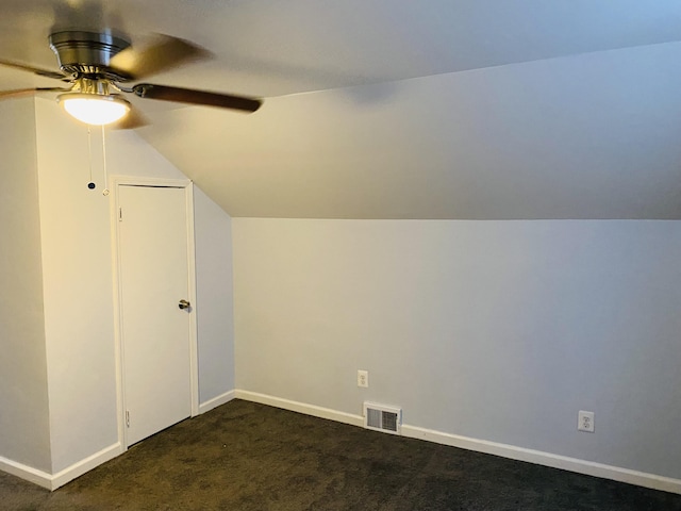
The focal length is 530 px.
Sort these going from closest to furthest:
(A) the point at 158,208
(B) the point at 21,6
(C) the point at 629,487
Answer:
(B) the point at 21,6, (C) the point at 629,487, (A) the point at 158,208

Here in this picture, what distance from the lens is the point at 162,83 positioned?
2.59m

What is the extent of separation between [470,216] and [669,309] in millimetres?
1219

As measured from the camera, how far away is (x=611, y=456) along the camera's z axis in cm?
313

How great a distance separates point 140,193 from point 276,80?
1.55m

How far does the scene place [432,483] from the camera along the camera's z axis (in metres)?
3.11

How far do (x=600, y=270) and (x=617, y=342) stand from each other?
0.42m

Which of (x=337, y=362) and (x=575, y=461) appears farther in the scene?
(x=337, y=362)

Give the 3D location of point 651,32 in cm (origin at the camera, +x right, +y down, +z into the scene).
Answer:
(107, -77, 184)

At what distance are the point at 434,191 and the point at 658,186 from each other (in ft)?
3.82

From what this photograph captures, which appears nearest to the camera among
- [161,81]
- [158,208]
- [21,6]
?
[21,6]

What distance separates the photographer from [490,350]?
3.45 metres

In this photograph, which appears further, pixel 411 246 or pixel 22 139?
pixel 411 246

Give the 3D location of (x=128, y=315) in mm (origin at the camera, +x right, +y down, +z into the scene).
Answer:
(-1412, 400, 3537)

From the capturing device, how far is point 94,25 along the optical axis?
180 cm

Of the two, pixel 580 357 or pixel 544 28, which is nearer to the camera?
pixel 544 28

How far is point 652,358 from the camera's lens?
9.87 ft

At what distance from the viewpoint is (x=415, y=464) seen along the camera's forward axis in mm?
3332

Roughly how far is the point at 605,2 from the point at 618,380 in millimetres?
2277

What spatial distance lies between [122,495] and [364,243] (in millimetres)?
2164

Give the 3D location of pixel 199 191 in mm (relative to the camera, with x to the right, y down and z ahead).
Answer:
(-1069, -488, 4031)

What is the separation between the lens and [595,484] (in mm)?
3062

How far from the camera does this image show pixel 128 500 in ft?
9.72
